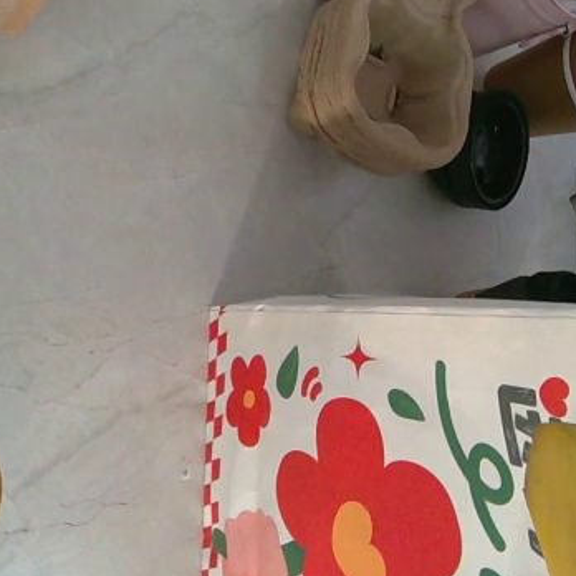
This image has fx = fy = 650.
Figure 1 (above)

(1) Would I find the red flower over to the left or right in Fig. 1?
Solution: right
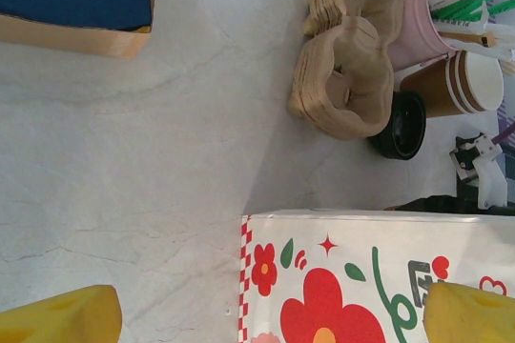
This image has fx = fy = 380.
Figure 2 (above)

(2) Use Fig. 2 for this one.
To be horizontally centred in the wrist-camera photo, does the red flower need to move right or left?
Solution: left
